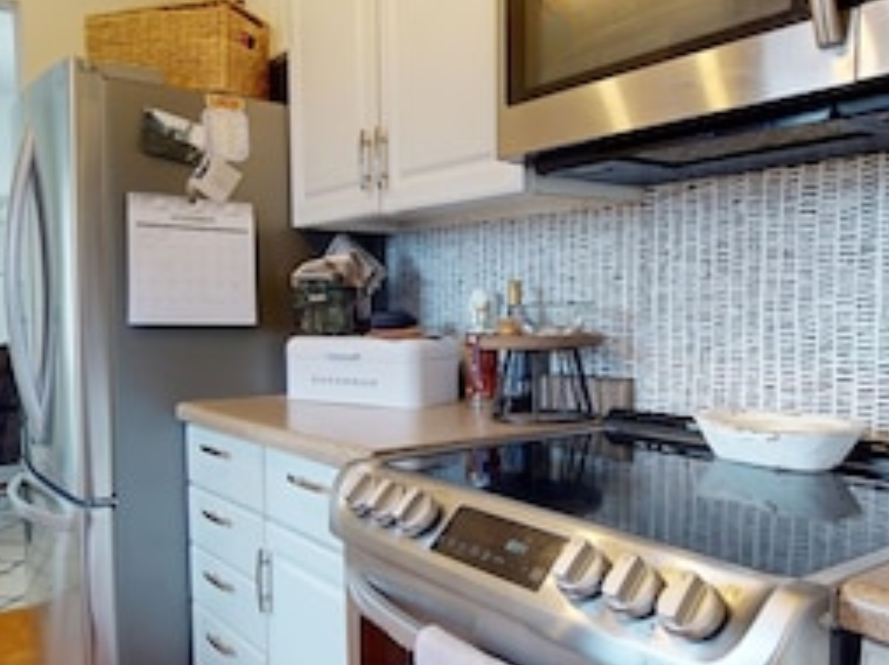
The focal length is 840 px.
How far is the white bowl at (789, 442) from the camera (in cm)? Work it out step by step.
Opposite edges: (695, 424), (863, 436)
Physical size ≈ 25.4 cm
Apparent size = sqrt((863 - 695)^2 + (436 - 424)^2) = 168 px
Depth = focal length * physical size / apparent size = 840 * 25.4 / 168 = 127.0 cm
